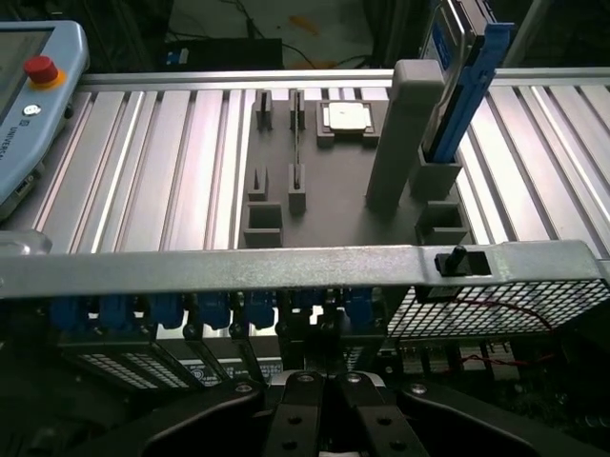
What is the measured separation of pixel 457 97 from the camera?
283 millimetres

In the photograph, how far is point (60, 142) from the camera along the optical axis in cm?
39.9

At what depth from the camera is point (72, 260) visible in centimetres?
13.4

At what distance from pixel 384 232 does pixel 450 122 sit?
108 millimetres

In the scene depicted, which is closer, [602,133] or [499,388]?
[499,388]

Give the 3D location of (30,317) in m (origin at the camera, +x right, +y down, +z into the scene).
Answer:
(-0.114, 0.035, 0.154)

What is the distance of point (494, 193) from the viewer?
0.375 meters

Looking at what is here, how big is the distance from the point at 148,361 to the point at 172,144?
0.920ft

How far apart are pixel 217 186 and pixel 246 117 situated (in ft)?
0.340

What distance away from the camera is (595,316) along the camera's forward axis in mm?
211

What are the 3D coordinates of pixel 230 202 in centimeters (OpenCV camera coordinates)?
(-7.2, -3.0, 36.5)

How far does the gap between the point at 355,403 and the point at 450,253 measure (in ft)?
0.234

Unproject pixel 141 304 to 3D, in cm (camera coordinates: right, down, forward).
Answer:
(-7.2, 3.2, 16.5)

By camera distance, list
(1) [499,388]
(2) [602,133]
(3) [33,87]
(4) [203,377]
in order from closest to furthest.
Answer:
(4) [203,377] → (1) [499,388] → (3) [33,87] → (2) [602,133]

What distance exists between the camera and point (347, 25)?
5.794 feet

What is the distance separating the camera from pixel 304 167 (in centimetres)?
35.2

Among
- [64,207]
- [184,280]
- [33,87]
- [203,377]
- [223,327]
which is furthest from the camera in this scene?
[33,87]

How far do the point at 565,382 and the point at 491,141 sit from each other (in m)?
0.261

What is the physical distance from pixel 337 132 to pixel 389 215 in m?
0.108

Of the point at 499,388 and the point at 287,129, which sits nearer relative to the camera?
the point at 499,388

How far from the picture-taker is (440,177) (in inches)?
13.50

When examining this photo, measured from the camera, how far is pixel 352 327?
16.5 cm

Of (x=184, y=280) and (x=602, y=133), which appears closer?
(x=184, y=280)
